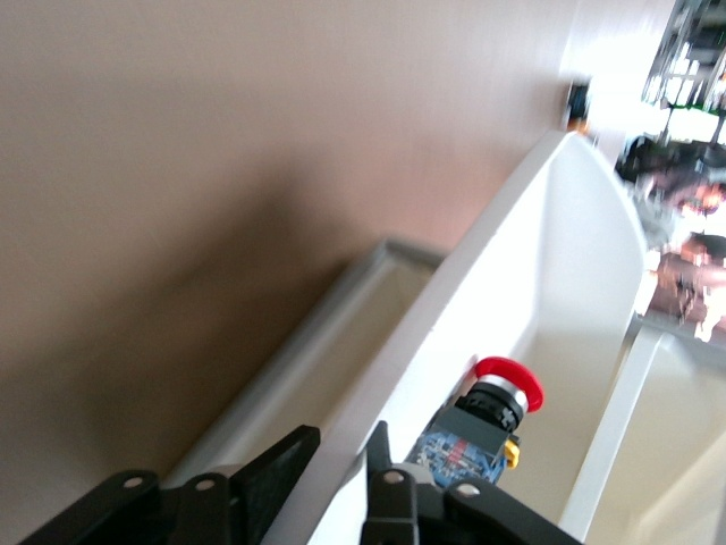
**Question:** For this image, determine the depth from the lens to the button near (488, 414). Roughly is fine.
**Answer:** Roughly 23 centimetres.

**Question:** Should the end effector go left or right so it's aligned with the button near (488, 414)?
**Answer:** Hmm, right.

